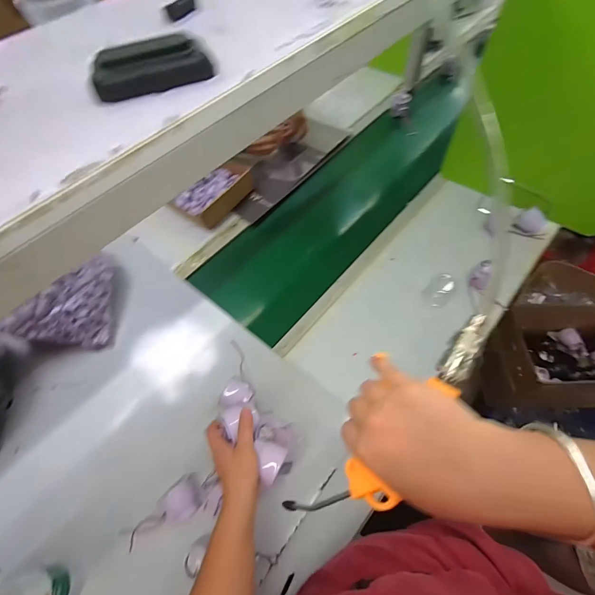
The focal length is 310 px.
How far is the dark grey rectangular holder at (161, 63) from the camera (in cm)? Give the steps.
Endpoints: (91, 81), (208, 54)
Actual span ~ 10.9 cm
Span in the image = sqrt((208 - 91)**2 + (81 - 54)**2) = 120 px
Depth = focal length * actual span / span in the image = 310 * 10.9 / 120 = 28.2 cm
